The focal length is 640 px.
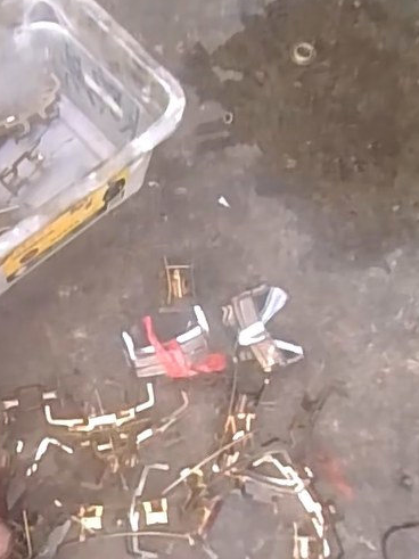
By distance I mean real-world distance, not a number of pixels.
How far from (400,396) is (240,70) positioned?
0.269 metres

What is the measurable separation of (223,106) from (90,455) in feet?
0.905

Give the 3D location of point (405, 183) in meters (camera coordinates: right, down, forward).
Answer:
(0.147, -0.074, 0.507)

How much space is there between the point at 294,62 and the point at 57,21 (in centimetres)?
20.5

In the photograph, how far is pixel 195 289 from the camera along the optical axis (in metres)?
0.445

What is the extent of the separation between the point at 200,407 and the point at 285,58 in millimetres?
287

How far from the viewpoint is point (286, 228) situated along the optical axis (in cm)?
47.3

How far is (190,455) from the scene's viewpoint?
0.411 meters

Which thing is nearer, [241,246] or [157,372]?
[157,372]

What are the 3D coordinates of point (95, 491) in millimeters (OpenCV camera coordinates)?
(-68, 123, 381)

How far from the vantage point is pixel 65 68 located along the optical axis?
445mm

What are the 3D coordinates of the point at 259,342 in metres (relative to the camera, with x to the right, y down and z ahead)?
(0.031, 0.040, 0.432)

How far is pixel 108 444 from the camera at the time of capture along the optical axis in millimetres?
394

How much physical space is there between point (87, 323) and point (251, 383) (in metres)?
0.114

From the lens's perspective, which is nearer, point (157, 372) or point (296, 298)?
point (157, 372)

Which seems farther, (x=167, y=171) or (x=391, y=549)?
(x=167, y=171)

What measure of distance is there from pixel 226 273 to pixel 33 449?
172mm

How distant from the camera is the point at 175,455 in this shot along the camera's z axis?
408 millimetres

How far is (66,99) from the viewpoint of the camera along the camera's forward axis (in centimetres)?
46.8

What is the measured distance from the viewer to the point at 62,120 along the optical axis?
469 mm

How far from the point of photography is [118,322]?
0.428 m
